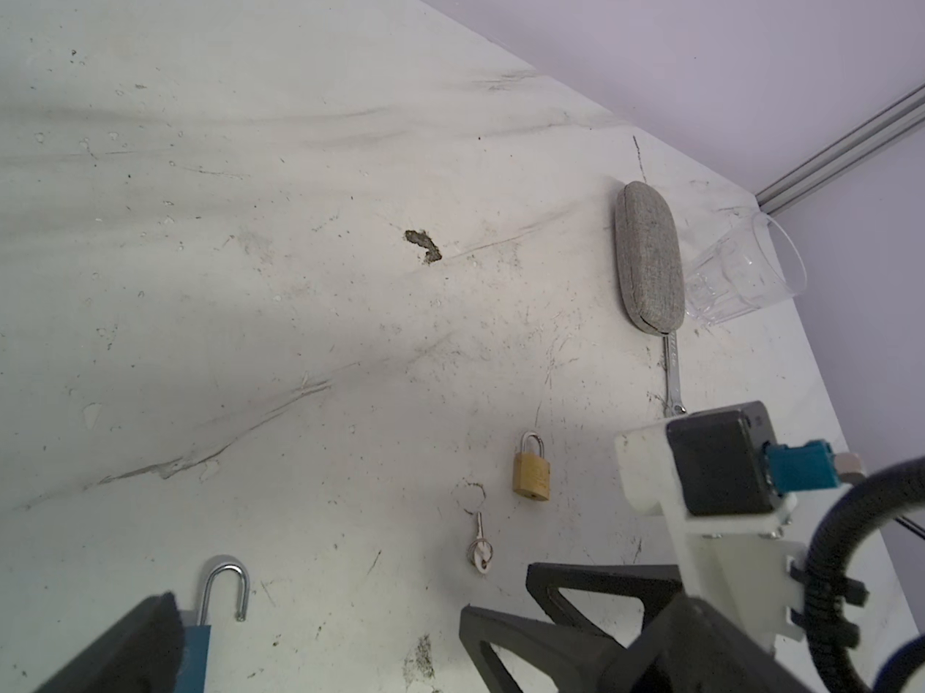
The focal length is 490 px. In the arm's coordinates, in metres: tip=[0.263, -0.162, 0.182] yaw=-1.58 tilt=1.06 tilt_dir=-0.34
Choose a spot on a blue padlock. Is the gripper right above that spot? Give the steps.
Blue padlock: at (195, 672)
Spot straight below the gripper: (237, 639)
Offset right in the picture: about -0.016 m
Offset up in the picture: about -0.011 m
Picture right, in the arm's axes = (cos(yaw), sin(yaw)) = (cos(-1.58), sin(-1.58)) = (-0.009, -1.000)
Picture up, in the arm's axes = (-sin(yaw), cos(yaw)) = (1.000, -0.009)
Move = offset right * picture right + offset up * picture up = -0.016 * (-0.009, -1.000) + (-0.011) * (1.000, -0.009) = (-0.011, 0.016) m
Goal = tip + move = (0.263, -0.162) + (-0.011, 0.016) = (0.252, -0.146) m
Length of the move = sqrt((-0.011)^2 + 0.016^2) = 0.019 m
Lined up (within 0.02 m)? 0.019 < 0.02, so yes
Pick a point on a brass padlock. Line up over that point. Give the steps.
Brass padlock: at (532, 468)
Spot straight below the gripper: (237, 639)
Offset right in the picture: about 0.168 m
Offset up in the picture: about 0.090 m
Picture right, in the arm's axes = (cos(yaw), sin(yaw)) = (cos(-1.58), sin(-1.58)) = (-0.009, -1.000)
Picture up, in the arm's axes = (-sin(yaw), cos(yaw)) = (1.000, -0.009)
Move = offset right * picture right + offset up * picture up = 0.168 * (-0.009, -1.000) + 0.090 * (1.000, -0.009) = (0.088, -0.169) m
Goal = tip + move = (0.263, -0.162) + (0.088, -0.169) = (0.351, -0.331) m
Length of the move = sqrt(0.088^2 + (-0.169)^2) = 0.191 m
Lined up before the move (within 0.02 m)? 0.191 >= 0.02, so no
